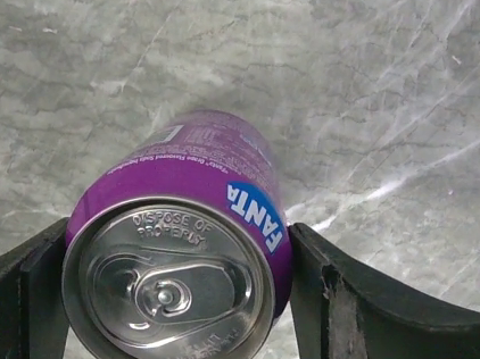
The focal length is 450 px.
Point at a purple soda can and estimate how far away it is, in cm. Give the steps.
Location: (176, 272)
Edge pixels: (62, 275), (286, 230)
Size in pixels = sqrt((286 - 62)^2 + (275 - 230)^2) = 228 px
Physical size: about 6.0 cm
Depth = focal length * physical size / size in pixels = 450 * 6.0 / 228 = 11.8 cm
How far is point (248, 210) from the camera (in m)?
0.112
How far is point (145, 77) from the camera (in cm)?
21.1
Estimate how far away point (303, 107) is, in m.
0.207
